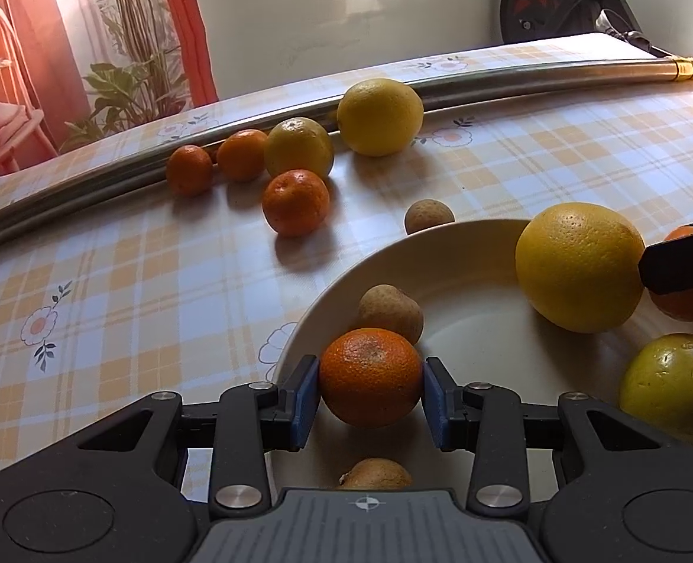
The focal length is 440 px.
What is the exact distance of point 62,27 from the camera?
651 mm

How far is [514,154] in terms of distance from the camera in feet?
0.974

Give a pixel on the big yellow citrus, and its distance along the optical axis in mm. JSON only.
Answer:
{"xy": [581, 266], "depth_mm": 152}

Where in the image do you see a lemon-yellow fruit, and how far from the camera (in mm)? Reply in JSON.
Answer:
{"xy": [381, 116], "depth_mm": 278}

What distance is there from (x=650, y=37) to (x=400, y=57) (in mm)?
862

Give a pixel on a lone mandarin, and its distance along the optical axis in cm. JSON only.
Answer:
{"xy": [295, 202], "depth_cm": 24.0}

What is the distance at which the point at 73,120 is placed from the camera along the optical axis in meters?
0.771

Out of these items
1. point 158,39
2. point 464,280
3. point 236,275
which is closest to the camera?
point 464,280

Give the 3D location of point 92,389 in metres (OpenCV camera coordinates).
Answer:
(-0.133, 0.057, 0.200)

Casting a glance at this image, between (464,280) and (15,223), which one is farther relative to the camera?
(15,223)

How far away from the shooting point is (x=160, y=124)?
414 millimetres

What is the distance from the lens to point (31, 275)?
267mm

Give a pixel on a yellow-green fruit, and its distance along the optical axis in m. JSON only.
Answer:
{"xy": [672, 384], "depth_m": 0.121}

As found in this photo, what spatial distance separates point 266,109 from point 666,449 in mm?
408

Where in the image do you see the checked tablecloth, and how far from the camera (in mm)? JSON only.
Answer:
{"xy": [110, 305], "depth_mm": 239}

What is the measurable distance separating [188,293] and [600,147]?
12.27 inches

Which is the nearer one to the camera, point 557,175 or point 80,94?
point 557,175

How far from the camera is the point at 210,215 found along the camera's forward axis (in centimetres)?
28.5

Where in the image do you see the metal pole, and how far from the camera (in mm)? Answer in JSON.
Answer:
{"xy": [524, 74], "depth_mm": 342}

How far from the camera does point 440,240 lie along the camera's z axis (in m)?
0.208

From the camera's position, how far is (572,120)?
1.066 feet

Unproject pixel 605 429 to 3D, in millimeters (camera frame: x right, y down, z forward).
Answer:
(55, 33, 80)

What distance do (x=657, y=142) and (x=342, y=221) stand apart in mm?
276
